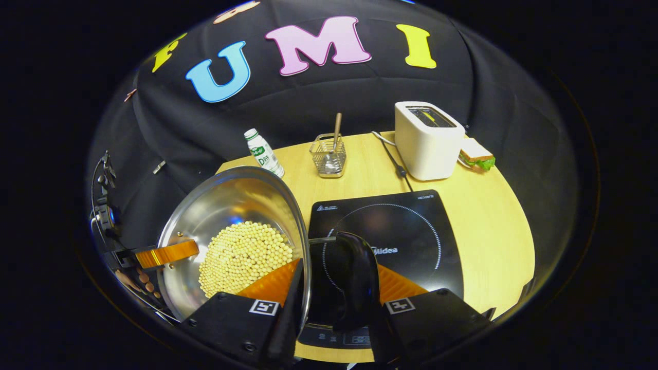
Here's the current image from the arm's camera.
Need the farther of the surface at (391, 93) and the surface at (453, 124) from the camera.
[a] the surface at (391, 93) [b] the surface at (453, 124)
[a] the surface at (391, 93)

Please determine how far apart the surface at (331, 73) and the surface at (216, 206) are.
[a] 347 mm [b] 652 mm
[b] 652 mm

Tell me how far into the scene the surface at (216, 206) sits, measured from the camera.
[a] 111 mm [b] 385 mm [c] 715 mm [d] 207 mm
[d] 207 mm

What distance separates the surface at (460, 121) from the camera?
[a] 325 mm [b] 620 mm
[b] 620 mm

